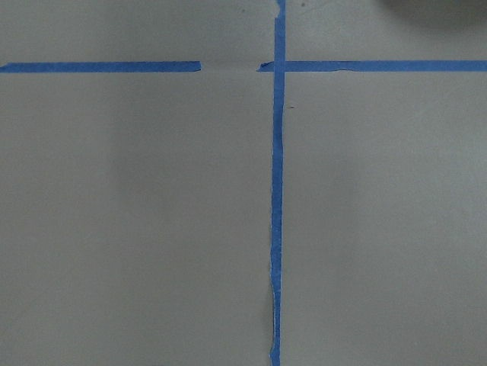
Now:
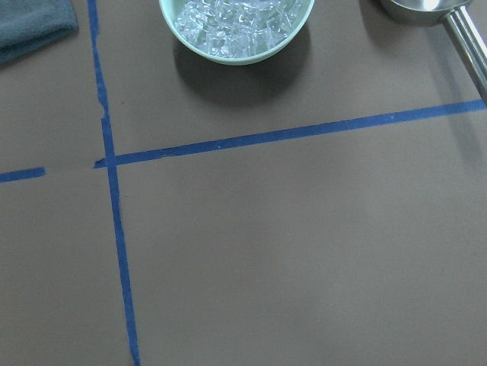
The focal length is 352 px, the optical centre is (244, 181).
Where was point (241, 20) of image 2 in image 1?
out of view
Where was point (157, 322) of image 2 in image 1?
[306, 253]
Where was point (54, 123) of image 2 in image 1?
[220, 16]
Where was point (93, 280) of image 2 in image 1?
[238, 195]
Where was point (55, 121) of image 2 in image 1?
[222, 14]
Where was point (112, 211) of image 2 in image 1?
[272, 122]
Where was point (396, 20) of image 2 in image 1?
out of view
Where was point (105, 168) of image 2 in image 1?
[271, 73]
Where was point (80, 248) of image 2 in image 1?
[228, 157]
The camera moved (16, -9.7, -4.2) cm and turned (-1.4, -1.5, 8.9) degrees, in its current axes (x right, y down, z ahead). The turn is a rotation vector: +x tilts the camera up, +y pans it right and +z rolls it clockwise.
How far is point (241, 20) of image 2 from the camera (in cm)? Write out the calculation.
Same point in image 1: out of view, so can't triangulate
Estimated depth ≈ 31.3 cm
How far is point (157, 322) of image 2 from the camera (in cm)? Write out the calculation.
Same point in image 1: (306, 253)
Lens distortion: small
With the camera's turn undone = (306, 253) rotated by (1.4, 1.5, -8.9) degrees = (325, 233)
Shift in x = 325 - 157 = 168 px
Pixels from centre = 325 - 244 = 81 px
Depth = (focal length · move right - pixels from centre · move ahead) / shift = (352 · 16 - 81 · (-4.2)) / 168 = (5632 - (-340.2)) / 168 = 5972.2 / 168 = 35.5 cm
